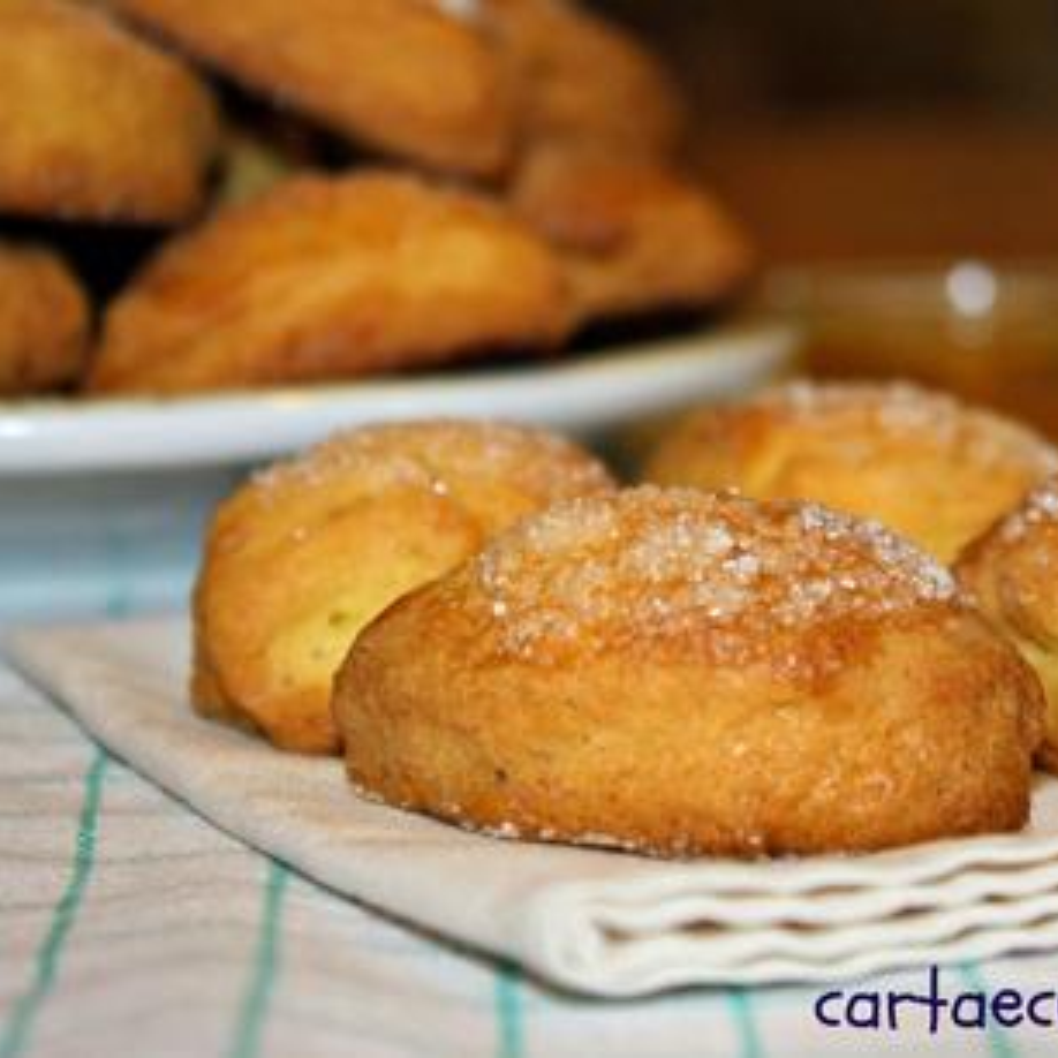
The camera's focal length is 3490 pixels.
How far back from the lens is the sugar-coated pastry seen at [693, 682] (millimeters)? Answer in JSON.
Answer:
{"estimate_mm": 368}
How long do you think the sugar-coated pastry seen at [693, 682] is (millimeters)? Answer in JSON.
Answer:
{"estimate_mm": 75}
